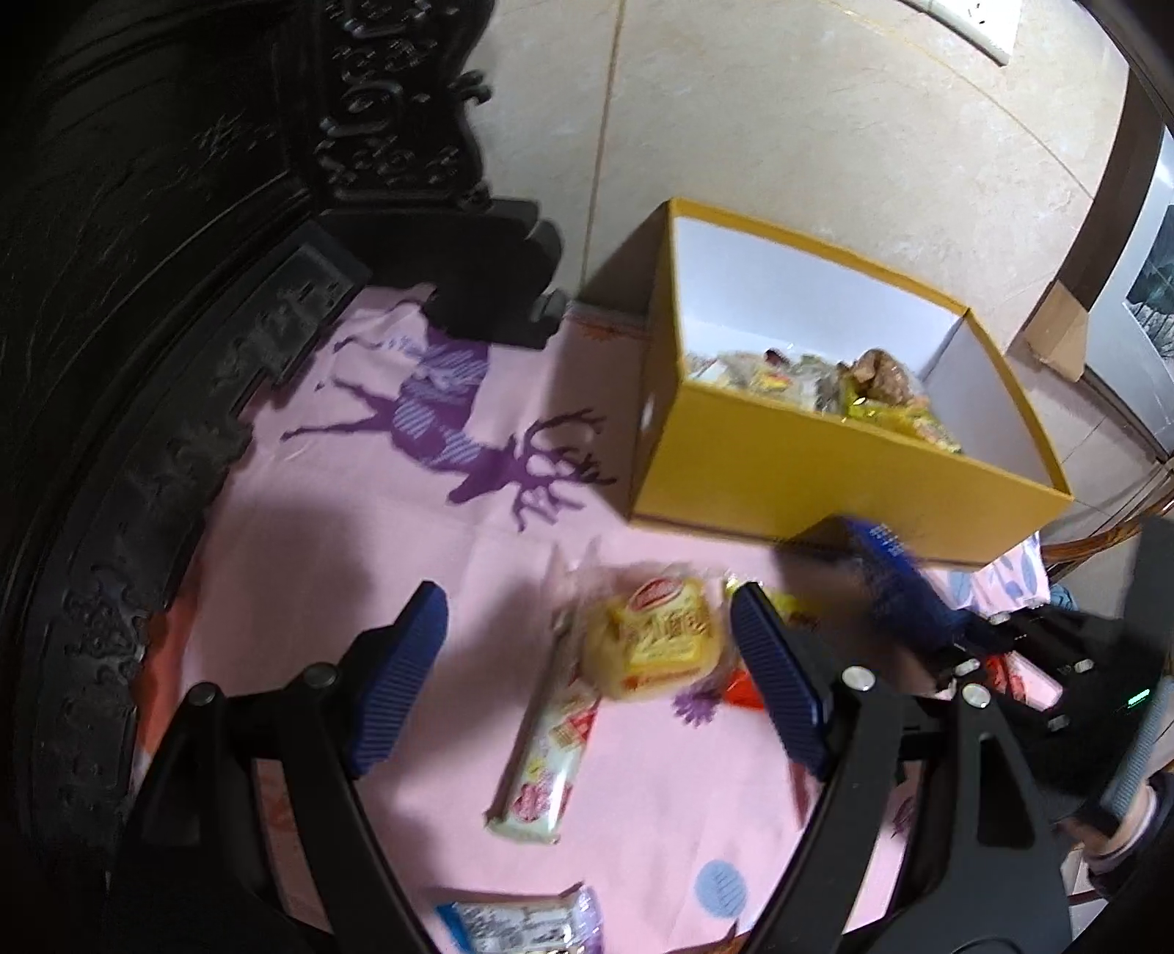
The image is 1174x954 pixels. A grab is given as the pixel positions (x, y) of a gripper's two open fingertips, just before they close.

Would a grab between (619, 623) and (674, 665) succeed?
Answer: No

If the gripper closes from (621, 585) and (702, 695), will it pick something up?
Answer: Yes

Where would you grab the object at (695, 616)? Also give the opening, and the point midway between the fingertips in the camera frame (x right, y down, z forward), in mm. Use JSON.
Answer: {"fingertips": [[586, 585], [707, 702]], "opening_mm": 87, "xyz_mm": [30, 88, 211]}

